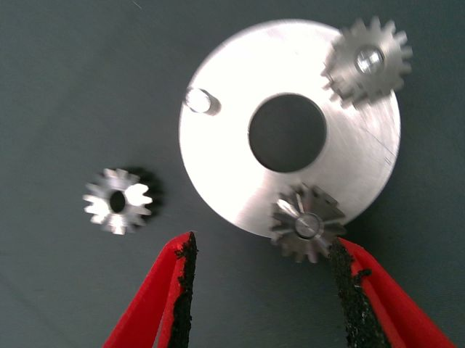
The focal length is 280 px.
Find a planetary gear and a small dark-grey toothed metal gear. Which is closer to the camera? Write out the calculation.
Planetary gear: at (118, 220), depth ≈ 17.8 cm
Small dark-grey toothed metal gear: at (307, 214), depth ≈ 14.7 cm
Comparison: 14.7 < 17.8
Closer to the camera: small dark-grey toothed metal gear
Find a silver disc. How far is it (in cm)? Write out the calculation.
Pixel: (275, 58)
Endpoints: (214, 50), (358, 213)
Size in the image = √((358 − 214)² + (213 − 50)²) = 217 px
True size ≈ 13.3 cm
Distance = focal length × true size ÷ size in the image = 280 × 13.3 ÷ 217 = 17.2 cm
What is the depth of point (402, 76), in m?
0.167
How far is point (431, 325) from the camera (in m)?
0.060
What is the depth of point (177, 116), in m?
0.182
